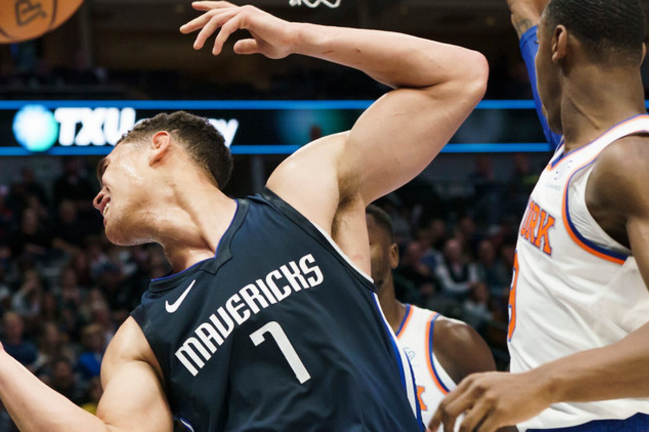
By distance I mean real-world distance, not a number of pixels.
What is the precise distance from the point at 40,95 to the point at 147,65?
260 inches

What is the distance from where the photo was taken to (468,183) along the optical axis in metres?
15.0

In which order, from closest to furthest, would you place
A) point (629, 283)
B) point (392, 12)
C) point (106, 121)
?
point (629, 283)
point (106, 121)
point (392, 12)

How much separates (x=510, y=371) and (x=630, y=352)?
0.23 m

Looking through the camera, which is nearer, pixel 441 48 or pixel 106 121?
pixel 441 48

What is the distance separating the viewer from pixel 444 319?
178 inches

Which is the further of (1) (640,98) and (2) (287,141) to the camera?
(2) (287,141)

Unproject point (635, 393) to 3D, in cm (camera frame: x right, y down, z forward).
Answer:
(51, 29, 205)

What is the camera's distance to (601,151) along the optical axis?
2.41 metres

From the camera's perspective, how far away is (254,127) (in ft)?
42.5

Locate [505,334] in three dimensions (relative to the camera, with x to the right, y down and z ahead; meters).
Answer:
(1.72, 1.13, 11.68)

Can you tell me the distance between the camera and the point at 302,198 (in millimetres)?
2528

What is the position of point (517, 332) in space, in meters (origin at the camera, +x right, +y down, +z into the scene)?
(0.43, 0.26, 2.71)

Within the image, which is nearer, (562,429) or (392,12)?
(562,429)

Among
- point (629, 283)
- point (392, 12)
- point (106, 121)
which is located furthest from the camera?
point (392, 12)

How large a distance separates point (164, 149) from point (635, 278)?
1.04 metres

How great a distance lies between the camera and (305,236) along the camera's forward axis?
247 centimetres

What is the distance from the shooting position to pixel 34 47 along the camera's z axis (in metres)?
15.1

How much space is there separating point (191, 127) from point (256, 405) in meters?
0.73

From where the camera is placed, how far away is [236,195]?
15.5m

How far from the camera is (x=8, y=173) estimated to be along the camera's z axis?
50.2 feet

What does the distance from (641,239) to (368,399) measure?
589mm

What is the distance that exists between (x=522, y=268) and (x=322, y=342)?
1.91ft
